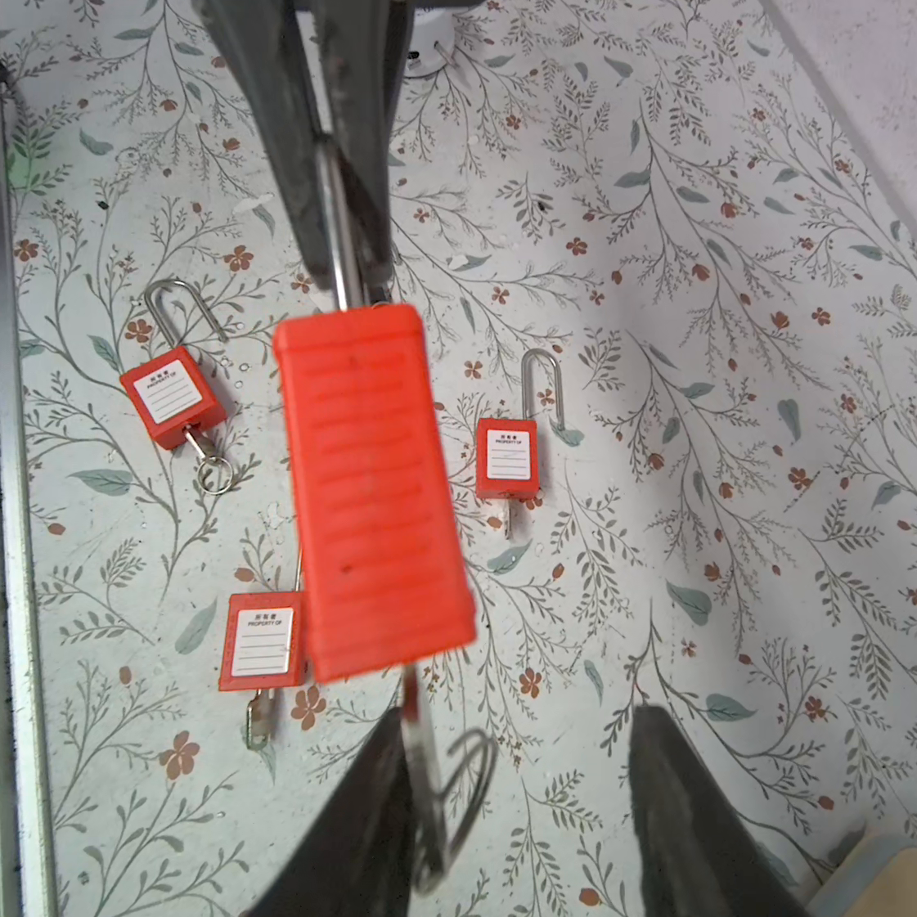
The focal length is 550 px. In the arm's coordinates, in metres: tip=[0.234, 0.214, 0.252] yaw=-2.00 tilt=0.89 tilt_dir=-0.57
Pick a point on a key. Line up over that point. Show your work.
Key: at (420, 745)
Where the gripper would land: (449, 694)
Error right in the picture ≈ -0.017 m
Error up in the picture ≈ -0.001 m
Picture right, in the arm's axes = (cos(yaw), sin(yaw)) = (cos(-2.00), sin(-2.00)) = (-0.416, -0.909)
Picture up, in the arm's axes = (-sin(yaw), cos(yaw)) = (0.909, -0.416)
Move = error right × picture right + error up × picture up = -0.017 × (-0.416, -0.909) + (-0.001) × (0.909, -0.416) = (0.006, 0.016) m
Target = tip + move = (0.234, 0.214) + (0.006, 0.016) = (0.240, 0.230) m
Length of the move = √(0.006² + 0.016²) = 0.017 m
Lined up before the move (within 0.02 m)? 0.017 < 0.02, so yes
